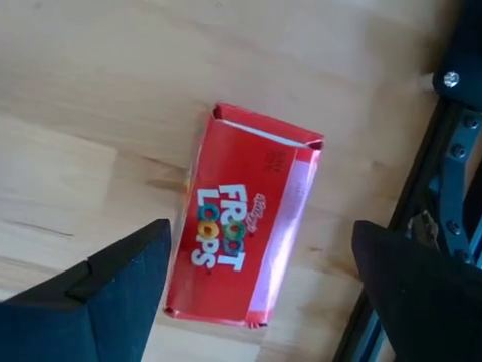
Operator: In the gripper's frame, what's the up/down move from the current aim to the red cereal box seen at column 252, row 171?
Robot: Up by 0.8 inches.
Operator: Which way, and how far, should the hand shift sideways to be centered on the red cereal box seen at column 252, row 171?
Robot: Left by 0.2 inches.
